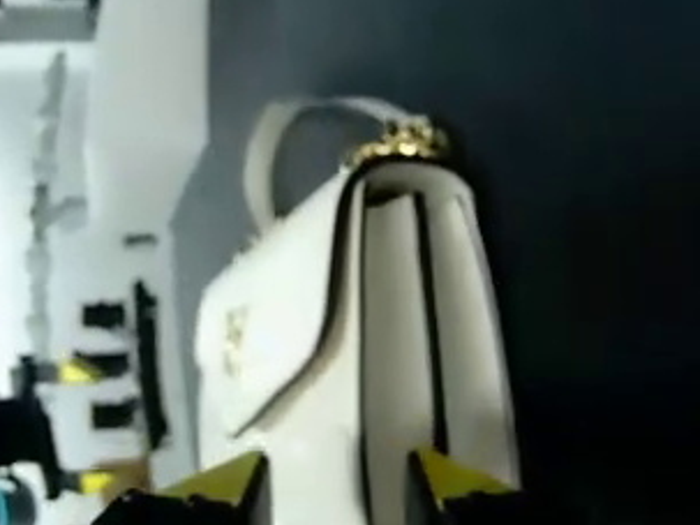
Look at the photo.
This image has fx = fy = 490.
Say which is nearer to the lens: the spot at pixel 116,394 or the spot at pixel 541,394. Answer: spot at pixel 541,394
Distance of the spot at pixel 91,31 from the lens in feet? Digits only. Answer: 9.1
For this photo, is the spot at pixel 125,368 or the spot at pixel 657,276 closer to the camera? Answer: spot at pixel 657,276
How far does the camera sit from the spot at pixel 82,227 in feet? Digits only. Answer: 6.4
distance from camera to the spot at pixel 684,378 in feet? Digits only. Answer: 0.3
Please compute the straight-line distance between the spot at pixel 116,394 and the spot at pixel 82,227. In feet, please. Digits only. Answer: 3.0
